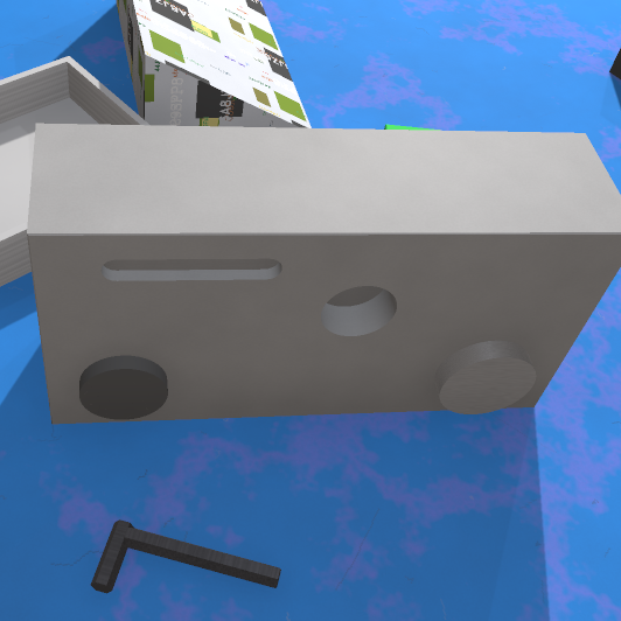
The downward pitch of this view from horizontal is 48 degrees.
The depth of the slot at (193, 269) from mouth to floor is 0.5 centimetres.
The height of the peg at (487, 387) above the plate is 0.9 centimetres.
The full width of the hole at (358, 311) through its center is 2.9 centimetres.
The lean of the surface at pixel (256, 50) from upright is 61 degrees.
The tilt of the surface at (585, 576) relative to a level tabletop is 0 degrees.
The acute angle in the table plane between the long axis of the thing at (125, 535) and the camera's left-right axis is 11 degrees.
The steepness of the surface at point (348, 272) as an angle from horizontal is 90 degrees.
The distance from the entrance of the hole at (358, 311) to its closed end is 1.5 centimetres.
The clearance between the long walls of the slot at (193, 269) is 1.1 centimetres.
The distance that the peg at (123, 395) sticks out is 0.6 centimetres.
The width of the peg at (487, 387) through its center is 4.1 centimetres.
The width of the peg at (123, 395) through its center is 3.5 centimetres.
